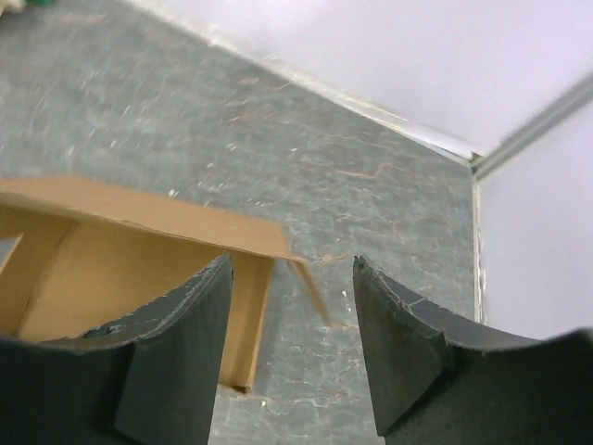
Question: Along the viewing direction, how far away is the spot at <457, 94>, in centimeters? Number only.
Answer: 67.1

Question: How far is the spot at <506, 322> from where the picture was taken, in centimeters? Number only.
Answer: 58.0

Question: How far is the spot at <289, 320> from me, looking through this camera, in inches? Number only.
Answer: 19.0

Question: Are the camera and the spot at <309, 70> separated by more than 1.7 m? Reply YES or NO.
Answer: NO

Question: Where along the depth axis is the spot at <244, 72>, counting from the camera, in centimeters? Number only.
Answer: 66.4

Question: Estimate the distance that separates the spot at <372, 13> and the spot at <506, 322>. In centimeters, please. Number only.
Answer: 54.5

